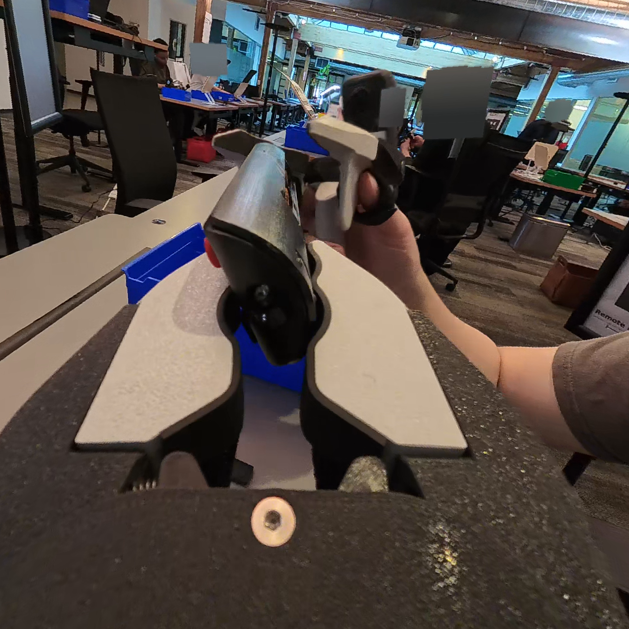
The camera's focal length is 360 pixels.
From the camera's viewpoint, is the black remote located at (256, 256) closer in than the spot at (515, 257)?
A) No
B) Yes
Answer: B
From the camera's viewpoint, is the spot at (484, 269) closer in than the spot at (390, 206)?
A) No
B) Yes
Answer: A
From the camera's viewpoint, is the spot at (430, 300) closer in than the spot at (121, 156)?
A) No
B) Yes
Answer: B
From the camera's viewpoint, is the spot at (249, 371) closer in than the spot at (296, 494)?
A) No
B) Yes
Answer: A
